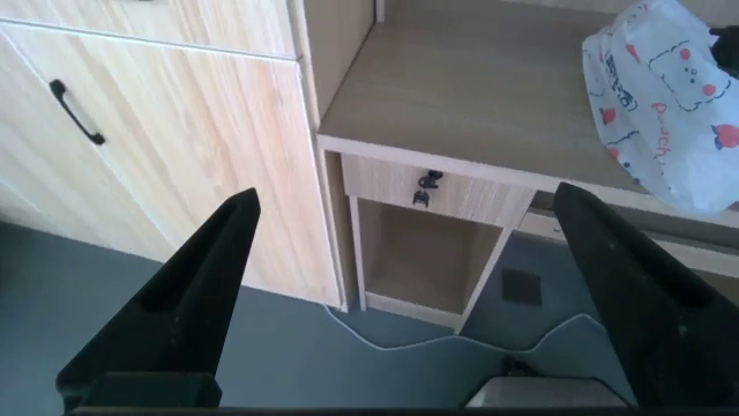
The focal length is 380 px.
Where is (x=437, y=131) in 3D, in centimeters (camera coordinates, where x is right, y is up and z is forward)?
(9.4, 11.6, 52.1)

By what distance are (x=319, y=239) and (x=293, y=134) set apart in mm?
263

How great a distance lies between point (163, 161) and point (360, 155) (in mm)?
359

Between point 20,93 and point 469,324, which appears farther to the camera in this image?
point 469,324

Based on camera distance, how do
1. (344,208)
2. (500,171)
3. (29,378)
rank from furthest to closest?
(29,378)
(344,208)
(500,171)

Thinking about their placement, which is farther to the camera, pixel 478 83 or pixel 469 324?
pixel 469 324

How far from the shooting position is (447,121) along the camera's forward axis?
532 millimetres

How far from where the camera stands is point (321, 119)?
52.4cm

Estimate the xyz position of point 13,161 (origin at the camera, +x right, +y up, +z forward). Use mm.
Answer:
(-777, 118, 810)

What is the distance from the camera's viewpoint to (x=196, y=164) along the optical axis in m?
0.626

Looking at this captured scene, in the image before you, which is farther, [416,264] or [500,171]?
[416,264]

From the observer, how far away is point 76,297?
43.13 inches

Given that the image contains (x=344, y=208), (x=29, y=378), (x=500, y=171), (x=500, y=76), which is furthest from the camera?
(x=29, y=378)

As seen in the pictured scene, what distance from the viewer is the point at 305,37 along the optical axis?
0.420 meters

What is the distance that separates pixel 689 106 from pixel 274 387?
0.974 m

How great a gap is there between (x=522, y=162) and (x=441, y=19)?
375mm

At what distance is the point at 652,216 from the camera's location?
0.528 m

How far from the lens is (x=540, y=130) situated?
525mm

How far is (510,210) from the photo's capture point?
1.840 feet

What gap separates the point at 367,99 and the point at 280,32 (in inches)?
7.16

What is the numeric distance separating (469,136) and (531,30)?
0.328m

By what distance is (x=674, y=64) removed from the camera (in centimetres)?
39.0

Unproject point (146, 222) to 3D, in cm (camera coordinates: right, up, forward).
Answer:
(-51.2, -1.7, 85.5)
